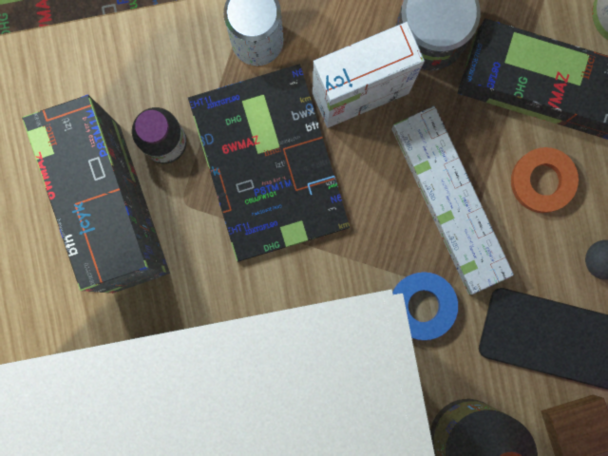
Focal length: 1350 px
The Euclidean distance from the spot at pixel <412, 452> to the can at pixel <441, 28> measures 0.6 m.
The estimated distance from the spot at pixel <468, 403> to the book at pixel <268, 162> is 0.3 m.
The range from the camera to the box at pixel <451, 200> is 1.3 m.
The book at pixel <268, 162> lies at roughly 1.3 m from the camera.
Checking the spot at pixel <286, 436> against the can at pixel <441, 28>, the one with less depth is the spot at pixel <286, 436>.
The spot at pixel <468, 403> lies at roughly 1.3 m from the camera.
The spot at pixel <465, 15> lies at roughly 1.3 m from the camera.
